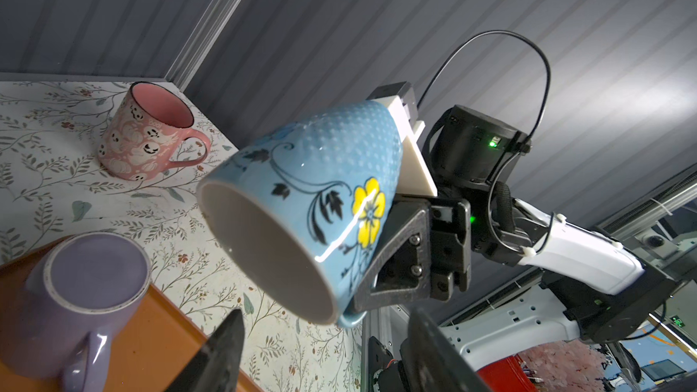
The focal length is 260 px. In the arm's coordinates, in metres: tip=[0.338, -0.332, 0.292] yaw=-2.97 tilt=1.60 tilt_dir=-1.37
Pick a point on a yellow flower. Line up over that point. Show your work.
Yellow flower: pixel (369, 211)
Going straight down, the gripper lands at: (323, 324)
Error right in the picture ~ -0.003 m
Error up in the picture ~ 0.027 m
Picture right, in the arm's axes = (cos(yaw), sin(yaw)) = (cos(-2.97), sin(-2.97)) = (-0.985, -0.171)
Picture up, in the arm's axes = (-sin(yaw), cos(yaw)) = (0.171, -0.985)
Move = error right * picture right + error up * picture up = -0.003 * (-0.985, -0.171) + 0.027 * (0.171, -0.985) = (0.008, -0.026) m
Target = tip + move = (0.338, -0.332) + (0.008, -0.026) = (0.346, -0.358) m
Length of the move = sqrt(0.008**2 + (-0.026)**2) = 0.027 m
Lined up to begin with (within 0.02 m)? 0.027 >= 0.02, so no
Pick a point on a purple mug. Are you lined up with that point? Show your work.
Purple mug: pixel (74, 294)
Going straight down, the gripper lands at: (323, 324)
Error right in the picture ~ -0.095 m
Error up in the picture ~ 0.081 m
Picture right, in the arm's axes = (cos(yaw), sin(yaw)) = (cos(-2.97), sin(-2.97)) = (-0.985, -0.171)
Picture up, in the arm's axes = (-sin(yaw), cos(yaw)) = (0.171, -0.985)
Move = error right * picture right + error up * picture up = -0.095 * (-0.985, -0.171) + 0.081 * (0.171, -0.985) = (0.107, -0.064) m
Target = tip + move = (0.338, -0.332) + (0.107, -0.064) = (0.445, -0.396) m
Length of the move = sqrt(0.107**2 + (-0.064)**2) = 0.125 m
Lined up (within 0.02 m)? 0.125 >= 0.02, so no
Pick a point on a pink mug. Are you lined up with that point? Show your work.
Pink mug: pixel (146, 133)
Going straight down, the gripper lands at: (323, 324)
Error right in the picture ~ -0.171 m
Error up in the picture ~ 0.282 m
Picture right, in the arm's axes = (cos(yaw), sin(yaw)) = (cos(-2.97), sin(-2.97)) = (-0.985, -0.171)
Picture up, in the arm's axes = (-sin(yaw), cos(yaw)) = (0.171, -0.985)
Move = error right * picture right + error up * picture up = -0.171 * (-0.985, -0.171) + 0.282 * (0.171, -0.985) = (0.217, -0.249) m
Target = tip + move = (0.338, -0.332) + (0.217, -0.249) = (0.555, -0.581) m
Length of the move = sqrt(0.217**2 + (-0.249)**2) = 0.330 m
Lined up (within 0.02 m)? 0.330 >= 0.02, so no
